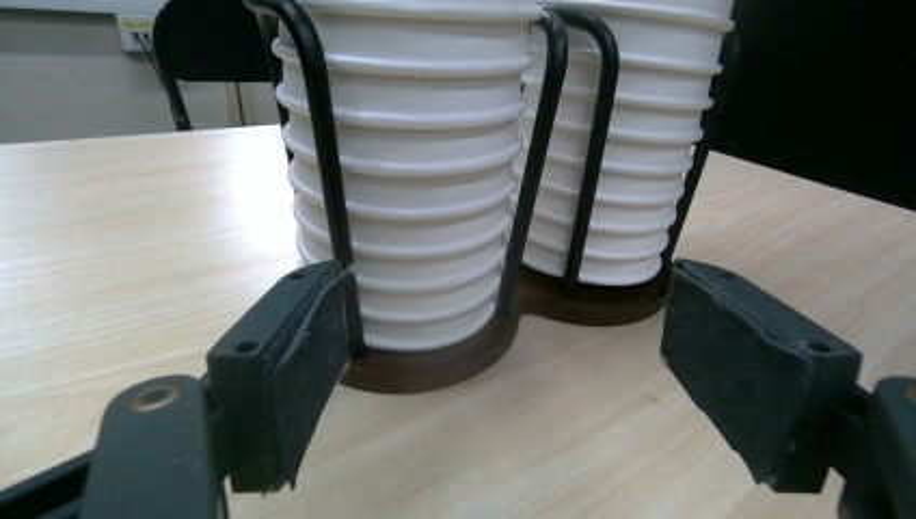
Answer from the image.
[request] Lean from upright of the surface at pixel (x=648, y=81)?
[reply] roughly 5 degrees
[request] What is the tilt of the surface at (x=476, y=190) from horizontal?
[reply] roughly 85 degrees
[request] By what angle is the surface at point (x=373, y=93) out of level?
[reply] roughly 89 degrees
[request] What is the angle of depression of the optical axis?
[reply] roughly 30 degrees
